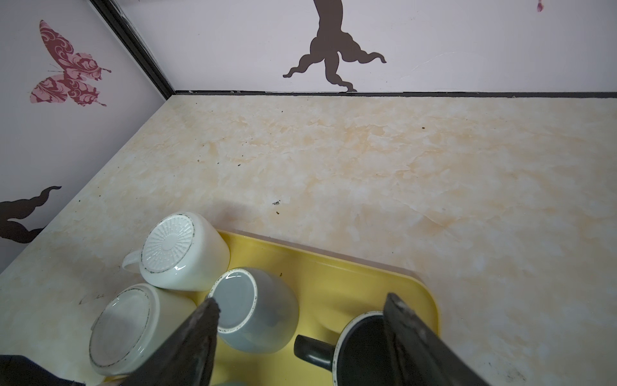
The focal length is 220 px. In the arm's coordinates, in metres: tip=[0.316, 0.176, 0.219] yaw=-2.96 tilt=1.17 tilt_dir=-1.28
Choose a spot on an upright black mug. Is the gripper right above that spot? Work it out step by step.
Upright black mug: pixel (361, 351)
Spot straight below the gripper: (332, 341)
Gap right in the picture ≈ 0.021 m
Gap up in the picture ≈ -0.006 m
Picture right, in the arm's axes = (cos(yaw), sin(yaw)) = (cos(-2.96), sin(-2.96)) = (-0.984, -0.181)
Picture up, in the arm's axes = (-sin(yaw), cos(yaw)) = (0.181, -0.984)
Move = gap right · picture right + gap up · picture up = 0.021 · (-0.984, -0.181) + (-0.006) · (0.181, -0.984) = (-0.022, 0.002) m
Goal = tip + move = (0.316, 0.176) + (-0.022, 0.002) = (0.294, 0.178) m
Distance to move = √((-0.022)² + 0.002²) = 0.022 m
Lined up (within 0.02 m)? 0.022 ≥ 0.02, so no
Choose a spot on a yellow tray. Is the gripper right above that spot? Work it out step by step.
Yellow tray: pixel (333, 267)
Spot straight below the gripper: (332, 341)
Gap right in the picture ≈ -0.002 m
Gap up in the picture ≈ 0.089 m
Picture right, in the arm's axes = (cos(yaw), sin(yaw)) = (cos(-2.96), sin(-2.96)) = (-0.984, -0.181)
Picture up, in the arm's axes = (-sin(yaw), cos(yaw)) = (0.181, -0.984)
Move = gap right · picture right + gap up · picture up = -0.002 · (-0.984, -0.181) + 0.089 · (0.181, -0.984) = (0.018, -0.087) m
Goal = tip + move = (0.316, 0.176) + (0.018, -0.087) = (0.334, 0.089) m
Distance to move = √(0.018² + (-0.087)²) = 0.089 m
Lined up (within 0.02 m)? 0.089 ≥ 0.02, so no
